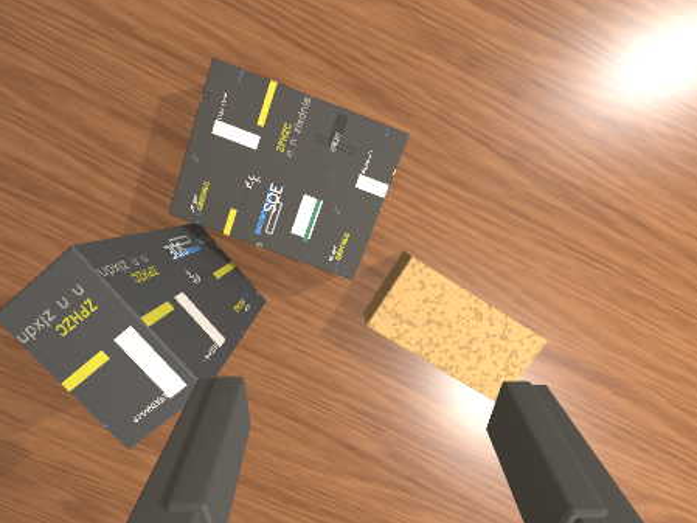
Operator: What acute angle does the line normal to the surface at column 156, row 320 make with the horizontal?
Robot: Approximately 1 deg
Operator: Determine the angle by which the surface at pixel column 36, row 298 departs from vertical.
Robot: Approximately 90 deg
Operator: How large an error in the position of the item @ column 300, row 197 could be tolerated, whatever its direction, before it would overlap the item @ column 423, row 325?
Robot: Approximately 2.7 cm
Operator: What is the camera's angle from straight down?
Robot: Approximately 10 deg
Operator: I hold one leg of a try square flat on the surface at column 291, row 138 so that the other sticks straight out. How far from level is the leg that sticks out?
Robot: Approximately 90 deg
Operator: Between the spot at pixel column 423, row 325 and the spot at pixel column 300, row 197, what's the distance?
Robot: Approximately 12.5 cm
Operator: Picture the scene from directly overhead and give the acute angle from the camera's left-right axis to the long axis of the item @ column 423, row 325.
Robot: Approximately 32 deg
